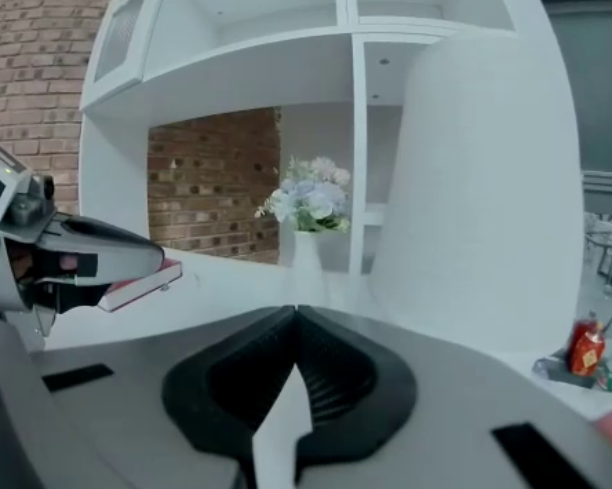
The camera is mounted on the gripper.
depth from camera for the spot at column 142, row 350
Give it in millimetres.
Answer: About 57 millimetres from the camera.
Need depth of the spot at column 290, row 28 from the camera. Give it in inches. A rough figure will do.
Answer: Roughly 15 inches from the viewpoint.
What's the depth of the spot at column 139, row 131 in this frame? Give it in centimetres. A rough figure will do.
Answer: I'd say 51 centimetres.
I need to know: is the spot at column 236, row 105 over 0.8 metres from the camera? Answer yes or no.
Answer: no
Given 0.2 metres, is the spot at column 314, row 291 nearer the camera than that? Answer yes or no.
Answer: no
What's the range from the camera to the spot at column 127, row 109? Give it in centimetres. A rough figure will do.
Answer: 37 centimetres from the camera.
